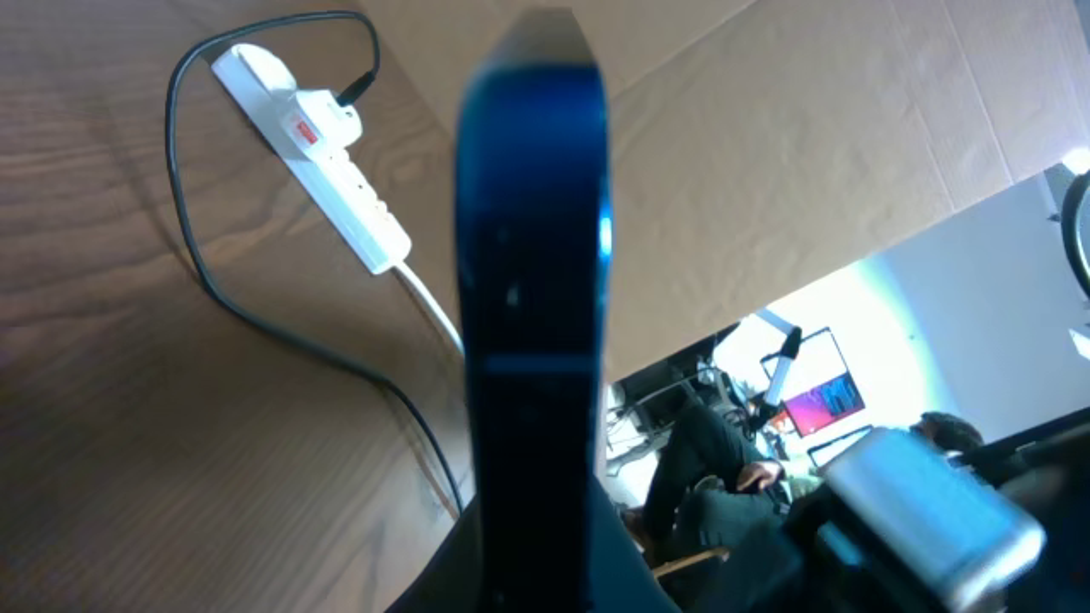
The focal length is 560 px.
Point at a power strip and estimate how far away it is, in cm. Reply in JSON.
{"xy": [309, 128], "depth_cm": 42.2}
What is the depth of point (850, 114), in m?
0.78
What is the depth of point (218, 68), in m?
0.42
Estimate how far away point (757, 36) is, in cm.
75.9
